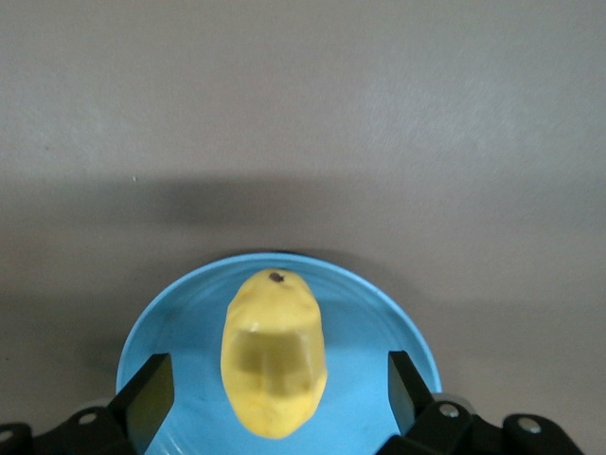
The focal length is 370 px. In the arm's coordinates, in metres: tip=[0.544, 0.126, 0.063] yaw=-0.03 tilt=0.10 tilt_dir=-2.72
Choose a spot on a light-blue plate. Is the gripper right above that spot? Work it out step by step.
Light-blue plate: at (365, 326)
Spot straight below the gripper: (282, 356)
Gap right in the image ≈ 0.042 m
Gap up in the image ≈ -0.007 m (measured parallel to the ground, though from here the point appears above the landing spot)
Image right, in the arm's axes = (cos(yaw), sin(yaw)) = (cos(-0.03), sin(-0.03)) = (1.000, -0.030)
Image up, in the arm's axes = (-sin(yaw), cos(yaw)) = (0.030, 1.000)
Move = gap right × image right + gap up × image up = 0.042 × (1.000, -0.030) + (-0.007) × (0.030, 1.000) = (0.042, -0.008) m
Target = tip + move = (0.544, 0.126) + (0.042, -0.008) = (0.586, 0.118) m
Distance to move = √(0.042² + (-0.008)²) = 0.043 m
Lined up (within 0.02 m)? 0.043 ≥ 0.02, so no
